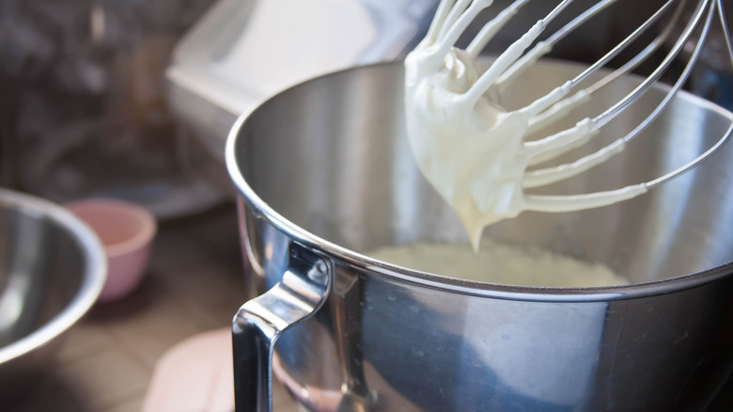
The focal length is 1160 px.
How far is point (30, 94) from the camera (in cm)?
125.7
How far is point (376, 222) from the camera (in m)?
0.996
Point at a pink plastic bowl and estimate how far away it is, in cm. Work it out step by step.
Location: (119, 241)
Endpoints: (107, 198), (132, 290)
Size in the image = √((132 − 107)² + (290 − 198)²) = 95 px
Real size ≈ 10.0 cm
Depth = focal length × real size / size in the image = 1160 × 10.0 / 95 = 122.1 cm
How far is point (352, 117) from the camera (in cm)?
95.2
